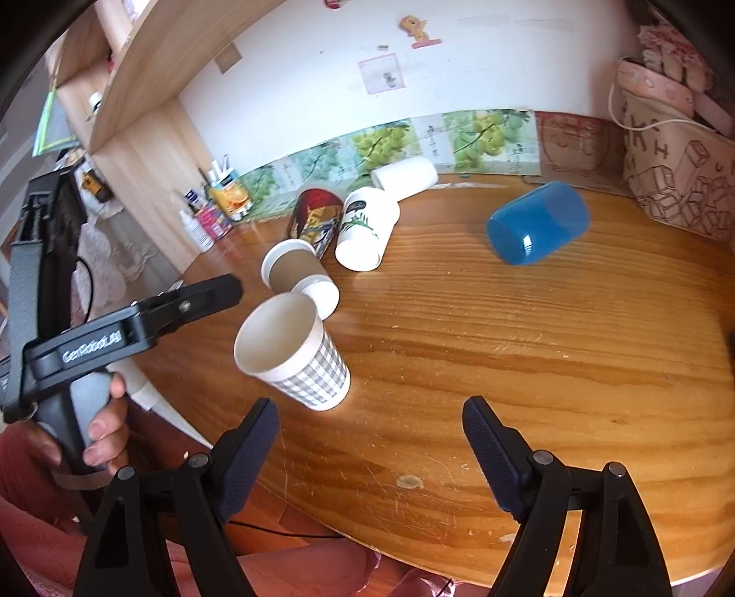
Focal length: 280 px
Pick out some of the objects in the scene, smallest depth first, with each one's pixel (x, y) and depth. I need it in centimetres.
blue plastic cup: [534, 225]; 21.4 cm
gray checkered paper cup: [284, 344]; 22.1 cm
brown and white cup: [294, 265]; 28.4 cm
white cup with green print: [370, 215]; 30.3 cm
plain white cup: [404, 179]; 37.5 cm
white glue bottle: [195, 229]; 59.8 cm

